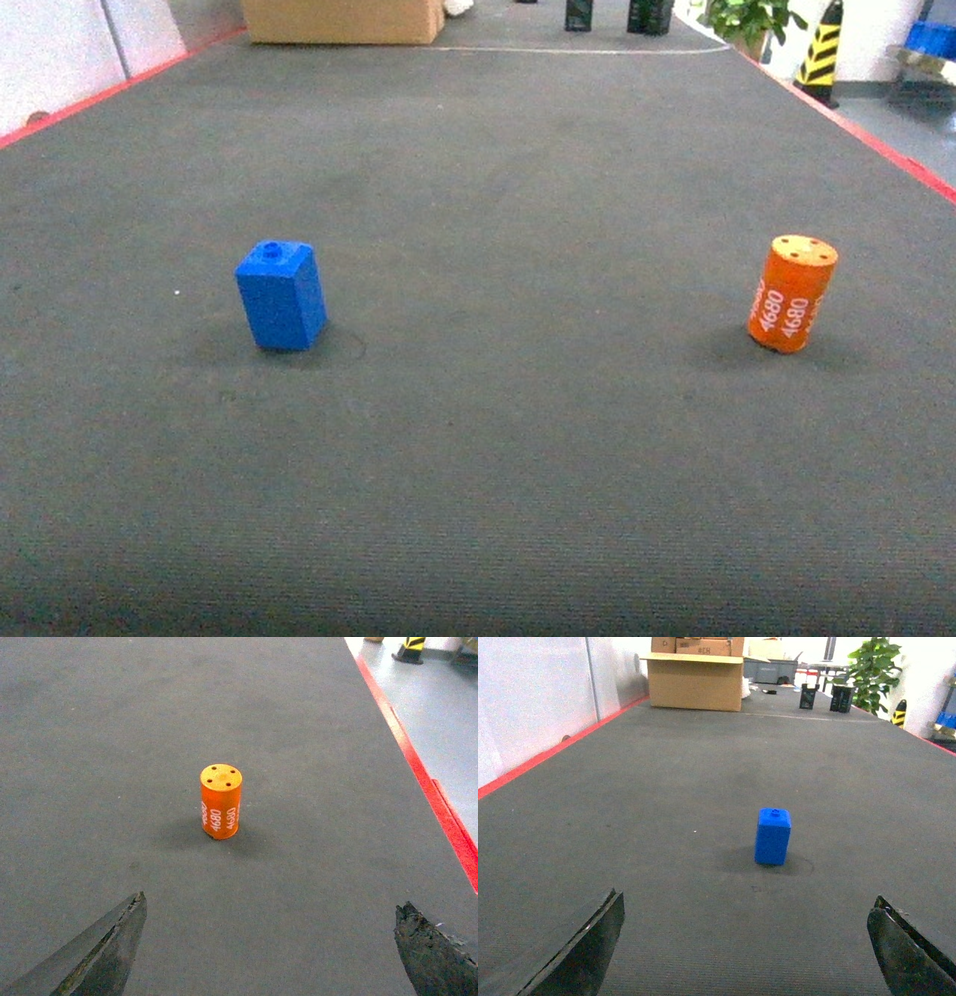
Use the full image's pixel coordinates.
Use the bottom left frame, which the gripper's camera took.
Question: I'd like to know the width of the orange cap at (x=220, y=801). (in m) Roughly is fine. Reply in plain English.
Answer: About 0.04 m across.

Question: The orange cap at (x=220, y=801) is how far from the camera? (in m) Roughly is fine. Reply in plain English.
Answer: The depth is 0.31 m.

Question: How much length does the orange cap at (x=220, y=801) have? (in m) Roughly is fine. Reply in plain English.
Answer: My estimate is 0.09 m.

